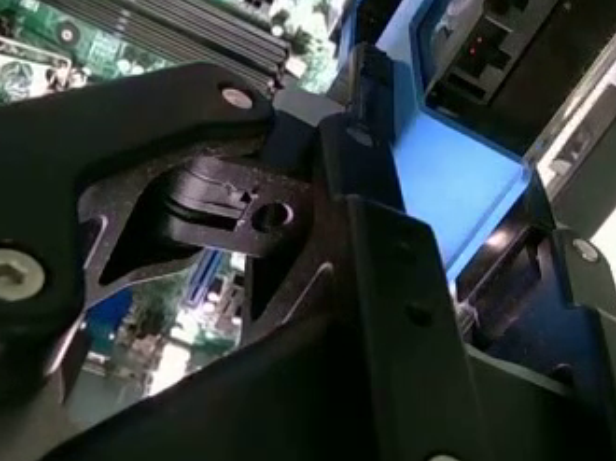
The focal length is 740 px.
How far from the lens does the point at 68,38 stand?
372 millimetres

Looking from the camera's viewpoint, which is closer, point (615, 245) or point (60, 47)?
point (60, 47)

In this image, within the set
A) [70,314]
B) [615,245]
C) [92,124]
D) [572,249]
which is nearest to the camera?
[70,314]

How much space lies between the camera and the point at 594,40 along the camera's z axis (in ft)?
0.433

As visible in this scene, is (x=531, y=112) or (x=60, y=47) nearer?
(x=531, y=112)

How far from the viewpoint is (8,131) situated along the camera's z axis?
85 mm

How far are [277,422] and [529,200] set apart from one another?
80mm

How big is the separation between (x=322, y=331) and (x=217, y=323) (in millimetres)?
390

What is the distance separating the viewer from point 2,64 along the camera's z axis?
15.07 inches

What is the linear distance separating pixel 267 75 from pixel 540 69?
0.801 ft

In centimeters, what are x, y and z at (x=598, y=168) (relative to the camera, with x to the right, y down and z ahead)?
(8.7, -1.8, 21.3)

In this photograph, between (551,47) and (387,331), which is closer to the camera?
(387,331)

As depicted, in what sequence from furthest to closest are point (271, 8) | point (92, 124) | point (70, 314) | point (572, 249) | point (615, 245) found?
point (615, 245), point (271, 8), point (572, 249), point (92, 124), point (70, 314)

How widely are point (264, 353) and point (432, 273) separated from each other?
2.3 centimetres

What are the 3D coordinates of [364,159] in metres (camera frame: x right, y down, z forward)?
(0.009, -0.011, 0.112)

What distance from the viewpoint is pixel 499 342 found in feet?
0.398

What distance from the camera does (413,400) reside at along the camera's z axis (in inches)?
2.81

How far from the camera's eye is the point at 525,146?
0.463 ft

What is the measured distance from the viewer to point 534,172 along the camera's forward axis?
0.140 metres

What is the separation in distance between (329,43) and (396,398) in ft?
1.012

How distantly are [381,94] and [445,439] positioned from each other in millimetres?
84

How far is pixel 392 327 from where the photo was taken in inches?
3.11

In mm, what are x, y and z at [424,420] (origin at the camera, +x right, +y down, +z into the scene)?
(11, 18, 70)
